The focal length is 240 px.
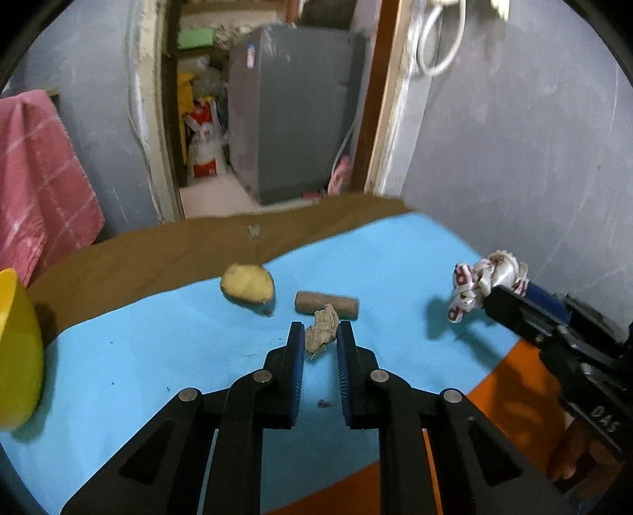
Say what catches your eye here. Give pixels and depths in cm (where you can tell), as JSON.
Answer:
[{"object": "light blue cloth", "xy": [158, 357], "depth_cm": 11.1}, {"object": "crumpled beige paper scrap", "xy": [323, 322], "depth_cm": 12.3}, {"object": "brown cylinder", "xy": [317, 303], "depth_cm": 13.9}, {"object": "yellow bowl", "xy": [16, 357]}]

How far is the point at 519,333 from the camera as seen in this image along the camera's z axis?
8.9 centimetres

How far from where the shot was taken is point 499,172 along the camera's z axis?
51.1cm

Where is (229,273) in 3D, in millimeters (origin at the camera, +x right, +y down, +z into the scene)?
(-56, 4, 147)

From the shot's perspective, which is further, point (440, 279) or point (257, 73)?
point (257, 73)

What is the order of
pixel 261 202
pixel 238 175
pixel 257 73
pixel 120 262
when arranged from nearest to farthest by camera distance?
pixel 120 262 → pixel 257 73 → pixel 261 202 → pixel 238 175

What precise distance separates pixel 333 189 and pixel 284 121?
417 millimetres

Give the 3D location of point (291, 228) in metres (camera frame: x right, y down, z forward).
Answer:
(-0.021, -0.031, 0.189)

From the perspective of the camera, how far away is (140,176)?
17.16 inches

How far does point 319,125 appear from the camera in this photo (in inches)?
37.38

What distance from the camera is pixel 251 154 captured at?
0.975m

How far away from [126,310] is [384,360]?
167 mm

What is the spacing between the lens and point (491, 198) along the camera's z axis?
56.4 cm

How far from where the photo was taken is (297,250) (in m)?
0.173

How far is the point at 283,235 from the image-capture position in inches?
7.16

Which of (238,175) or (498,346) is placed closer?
(498,346)

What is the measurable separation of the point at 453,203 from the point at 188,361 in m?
0.831

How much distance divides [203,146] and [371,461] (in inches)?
60.23
